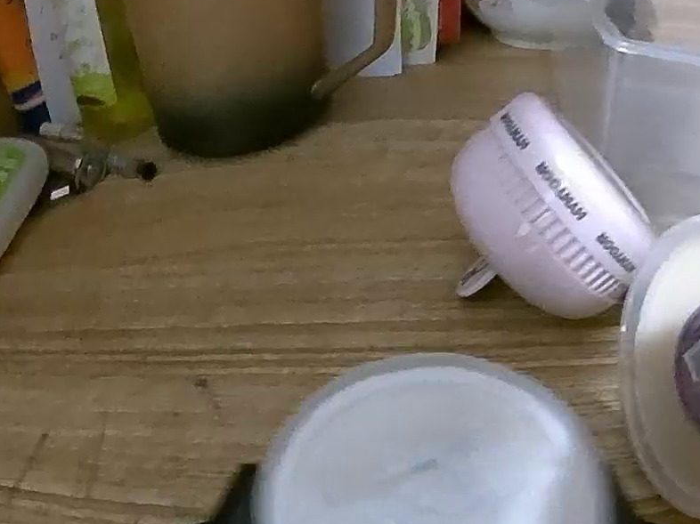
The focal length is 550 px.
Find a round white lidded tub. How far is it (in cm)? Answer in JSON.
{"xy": [432, 516], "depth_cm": 9.1}
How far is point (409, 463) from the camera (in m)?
0.097
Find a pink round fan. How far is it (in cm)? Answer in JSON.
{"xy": [552, 222], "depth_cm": 11.9}
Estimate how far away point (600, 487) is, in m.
0.095
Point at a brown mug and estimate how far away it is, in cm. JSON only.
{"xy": [240, 36], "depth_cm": 17.6}
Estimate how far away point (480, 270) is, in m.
0.156
